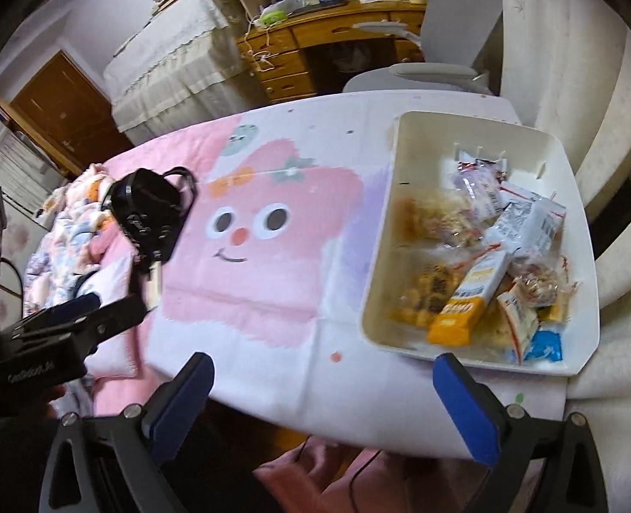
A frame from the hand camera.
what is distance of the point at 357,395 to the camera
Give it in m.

I'd say 0.272 m.

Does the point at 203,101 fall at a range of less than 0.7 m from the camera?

No.

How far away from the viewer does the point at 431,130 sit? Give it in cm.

Around 33.3 cm.

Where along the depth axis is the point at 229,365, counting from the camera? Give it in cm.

Estimated at 34.1 cm.

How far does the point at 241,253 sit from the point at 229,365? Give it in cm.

Around 17.7 cm, point to point.

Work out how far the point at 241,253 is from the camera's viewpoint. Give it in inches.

The camera is 16.4 in from the point at 241,253.

